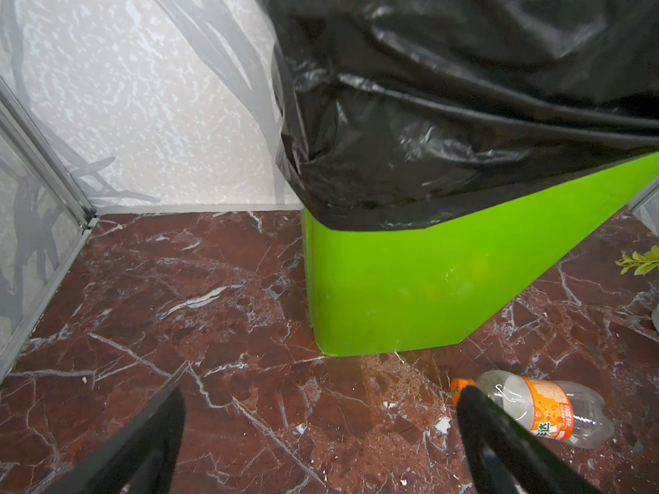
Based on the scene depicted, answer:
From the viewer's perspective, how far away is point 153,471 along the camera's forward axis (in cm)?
8.0

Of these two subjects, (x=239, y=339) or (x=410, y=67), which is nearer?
(x=410, y=67)

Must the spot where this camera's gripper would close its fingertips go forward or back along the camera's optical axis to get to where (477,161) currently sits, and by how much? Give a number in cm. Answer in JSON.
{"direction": "forward", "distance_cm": 4.8}

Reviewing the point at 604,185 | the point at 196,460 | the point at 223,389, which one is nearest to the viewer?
the point at 604,185

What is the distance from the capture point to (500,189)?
158 millimetres

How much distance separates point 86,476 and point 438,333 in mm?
366

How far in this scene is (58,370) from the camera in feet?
1.140

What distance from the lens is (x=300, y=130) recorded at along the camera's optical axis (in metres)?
0.146

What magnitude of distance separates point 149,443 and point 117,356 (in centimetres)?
38.2

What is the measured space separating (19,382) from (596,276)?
2.905ft

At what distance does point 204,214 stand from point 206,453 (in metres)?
0.375

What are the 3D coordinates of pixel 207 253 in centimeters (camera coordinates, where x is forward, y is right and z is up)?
(47.9, -21.4, -1.0)

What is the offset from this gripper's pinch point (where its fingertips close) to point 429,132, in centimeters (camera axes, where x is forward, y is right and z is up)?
(3.4, 4.9, 9.9)

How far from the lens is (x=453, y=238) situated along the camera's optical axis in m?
0.213

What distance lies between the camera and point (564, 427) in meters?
0.301

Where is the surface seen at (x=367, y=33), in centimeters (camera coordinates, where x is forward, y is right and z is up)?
(9.1, 1.2, 6.5)

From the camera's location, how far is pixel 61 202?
1.641 feet

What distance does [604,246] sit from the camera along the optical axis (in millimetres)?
554

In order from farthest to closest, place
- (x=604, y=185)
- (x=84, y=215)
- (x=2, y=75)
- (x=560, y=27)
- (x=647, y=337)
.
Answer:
(x=84, y=215), (x=647, y=337), (x=2, y=75), (x=604, y=185), (x=560, y=27)

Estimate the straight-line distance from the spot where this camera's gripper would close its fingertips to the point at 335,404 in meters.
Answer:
0.287

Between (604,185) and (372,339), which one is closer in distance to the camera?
(604,185)

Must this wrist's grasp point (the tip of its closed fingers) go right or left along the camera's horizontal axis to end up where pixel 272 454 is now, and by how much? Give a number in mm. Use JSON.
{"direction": "left", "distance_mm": 61}

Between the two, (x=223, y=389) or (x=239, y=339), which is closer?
(x=223, y=389)

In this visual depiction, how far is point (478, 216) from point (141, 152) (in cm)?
54.0

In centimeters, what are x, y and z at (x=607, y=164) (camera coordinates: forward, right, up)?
(15.9, 15.5, 4.3)

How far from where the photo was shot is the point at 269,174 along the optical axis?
545mm

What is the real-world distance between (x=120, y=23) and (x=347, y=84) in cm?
43.0
